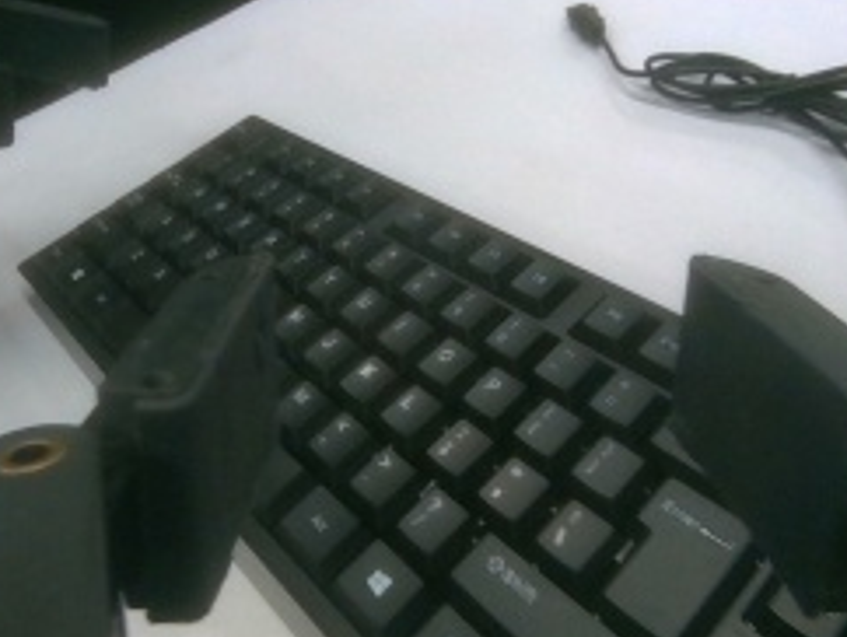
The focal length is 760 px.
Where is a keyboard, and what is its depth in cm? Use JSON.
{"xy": [495, 530], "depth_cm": 18.6}
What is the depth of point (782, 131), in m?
0.31
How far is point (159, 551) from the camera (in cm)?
7.1
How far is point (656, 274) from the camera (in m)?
0.26
